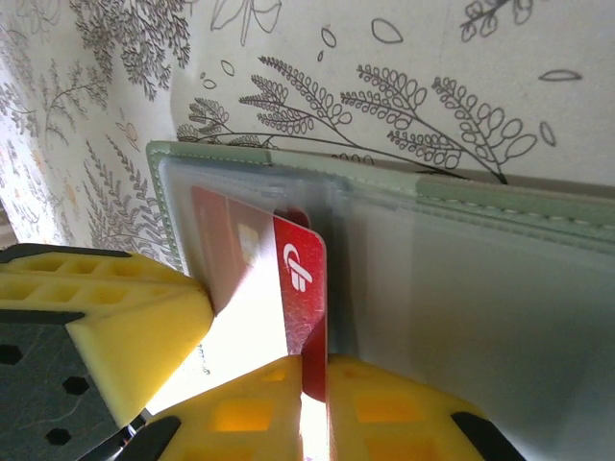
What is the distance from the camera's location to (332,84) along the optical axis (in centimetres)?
7.8

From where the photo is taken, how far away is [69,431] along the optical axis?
101mm

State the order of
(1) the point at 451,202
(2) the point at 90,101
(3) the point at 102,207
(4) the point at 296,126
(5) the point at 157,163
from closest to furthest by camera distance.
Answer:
(1) the point at 451,202, (4) the point at 296,126, (5) the point at 157,163, (2) the point at 90,101, (3) the point at 102,207

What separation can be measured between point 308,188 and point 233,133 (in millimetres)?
35

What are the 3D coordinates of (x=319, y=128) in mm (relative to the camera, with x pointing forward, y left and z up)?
(85, -2, 23)

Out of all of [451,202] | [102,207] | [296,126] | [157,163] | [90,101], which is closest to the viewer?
[451,202]

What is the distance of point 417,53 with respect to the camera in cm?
6.4

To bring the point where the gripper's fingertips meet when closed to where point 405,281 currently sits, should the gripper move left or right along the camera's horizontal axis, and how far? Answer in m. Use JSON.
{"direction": "right", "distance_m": 0.019}

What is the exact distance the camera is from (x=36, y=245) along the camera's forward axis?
0.134 m

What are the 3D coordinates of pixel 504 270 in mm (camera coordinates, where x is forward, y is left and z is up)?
(65, -34, -7)

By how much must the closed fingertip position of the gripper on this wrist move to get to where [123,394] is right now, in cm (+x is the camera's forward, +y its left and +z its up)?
(0.8, 5.2, -0.9)

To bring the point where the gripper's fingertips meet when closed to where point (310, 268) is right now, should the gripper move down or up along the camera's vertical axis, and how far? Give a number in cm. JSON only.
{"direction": "up", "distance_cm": 2.7}

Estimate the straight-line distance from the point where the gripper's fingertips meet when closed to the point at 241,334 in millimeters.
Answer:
44

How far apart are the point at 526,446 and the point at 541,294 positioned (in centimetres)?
3.6

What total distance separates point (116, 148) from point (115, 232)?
61mm

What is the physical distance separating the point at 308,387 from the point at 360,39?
0.080 m

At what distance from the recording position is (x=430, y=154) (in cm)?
6.9

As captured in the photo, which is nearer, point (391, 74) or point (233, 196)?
point (391, 74)

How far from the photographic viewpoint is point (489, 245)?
0.212 ft

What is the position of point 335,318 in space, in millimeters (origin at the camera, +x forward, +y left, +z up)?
(98, -7, -23)

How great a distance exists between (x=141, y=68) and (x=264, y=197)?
0.244 feet

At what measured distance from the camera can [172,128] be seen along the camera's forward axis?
12.8 centimetres

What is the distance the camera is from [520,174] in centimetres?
6.0

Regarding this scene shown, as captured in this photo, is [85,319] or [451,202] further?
[85,319]

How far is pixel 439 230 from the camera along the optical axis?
0.227 feet

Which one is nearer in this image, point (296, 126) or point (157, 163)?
point (296, 126)
